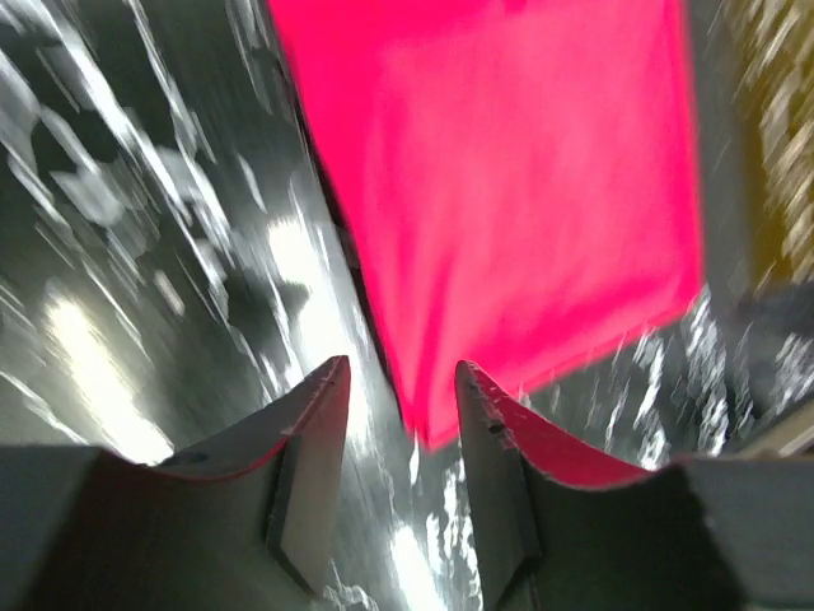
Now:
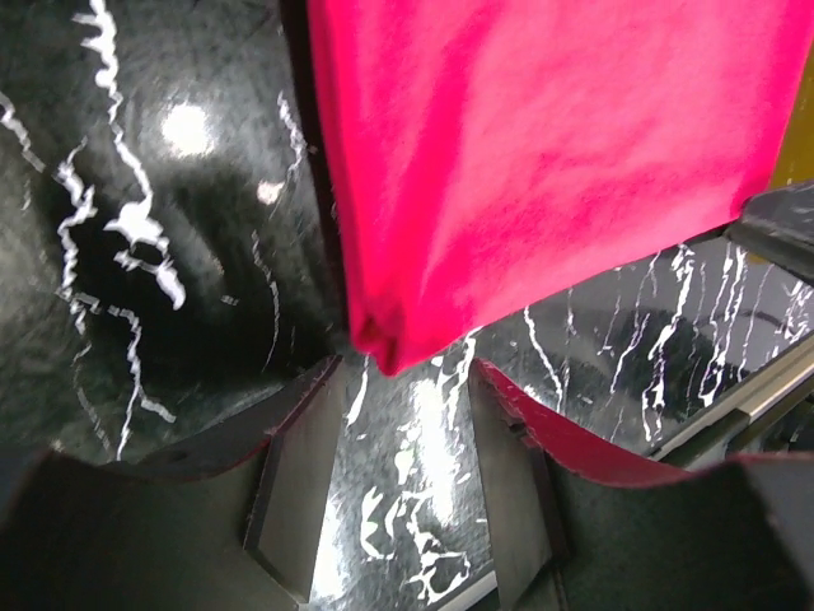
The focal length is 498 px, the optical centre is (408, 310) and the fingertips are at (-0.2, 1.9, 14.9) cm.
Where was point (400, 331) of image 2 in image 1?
[427, 416]
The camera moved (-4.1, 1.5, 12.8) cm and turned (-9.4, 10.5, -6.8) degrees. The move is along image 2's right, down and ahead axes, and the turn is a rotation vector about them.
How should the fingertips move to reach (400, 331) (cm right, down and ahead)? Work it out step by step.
Match in image 1: (427, 416)
Lens distortion: small
Without the rotation = (427, 416) rotated by (9.4, -10.5, 6.8) degrees = (328, 330)
Parallax in x = 328 − 400 = -72 px
Pixels from centre = 328 − 408 = -80 px
Depth = (focal length × move right − pixels from centre × move ahead) / parallax = (498 × (-4.1) − (-80) × 12.8) / (-72) = (-2041.8 − (-1024)) / (-72) = -1017.8 / (-72) = 14.1 cm
Right of the camera = (x − centre x) × depth / focal length = (400 − 408) × 14.1 / 498 = -0.2 cm
Down from the camera = (y − centre y) × depth / focal length = (331 − 310) × 14.1 / 498 = 0.6 cm
Offset = (right, down, depth) − fingertips = (-0.2, 0.6, 14.1) − (-0.2, 1.9, 14.9) = (0.0, -1.3, -0.8) cm
If I closed now, would that point be between the fingertips? maybe
